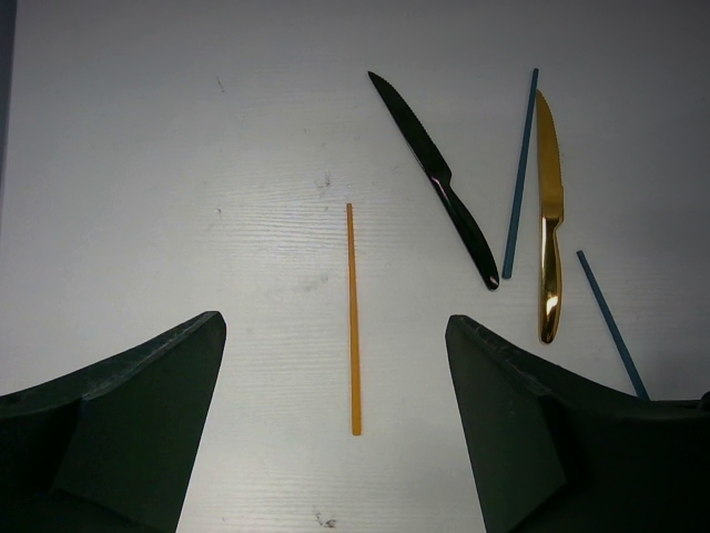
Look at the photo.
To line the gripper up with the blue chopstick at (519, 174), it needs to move 5.8 inches right.
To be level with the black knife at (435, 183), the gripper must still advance 8.2 inches.
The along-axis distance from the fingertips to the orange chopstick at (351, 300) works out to 5.0 inches.
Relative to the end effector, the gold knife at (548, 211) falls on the right.
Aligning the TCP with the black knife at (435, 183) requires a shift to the right.
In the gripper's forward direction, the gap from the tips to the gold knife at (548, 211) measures 7.4 inches.
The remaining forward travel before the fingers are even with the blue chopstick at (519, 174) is 8.5 inches.
